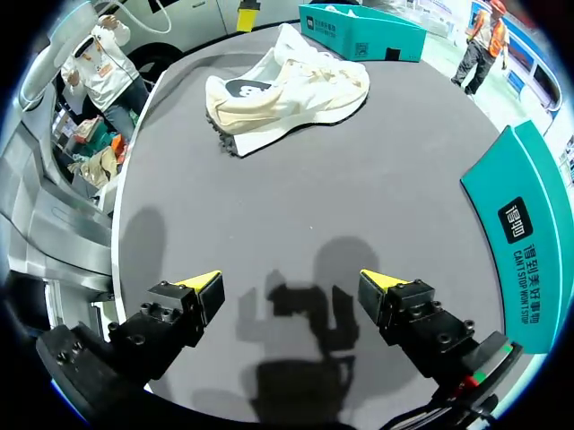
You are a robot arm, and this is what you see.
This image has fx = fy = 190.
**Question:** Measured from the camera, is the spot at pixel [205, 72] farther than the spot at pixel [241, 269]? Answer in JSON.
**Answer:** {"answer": true}

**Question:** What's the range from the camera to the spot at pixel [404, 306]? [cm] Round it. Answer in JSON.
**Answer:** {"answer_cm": 6}

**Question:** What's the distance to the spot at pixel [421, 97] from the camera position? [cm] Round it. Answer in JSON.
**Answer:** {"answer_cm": 30}

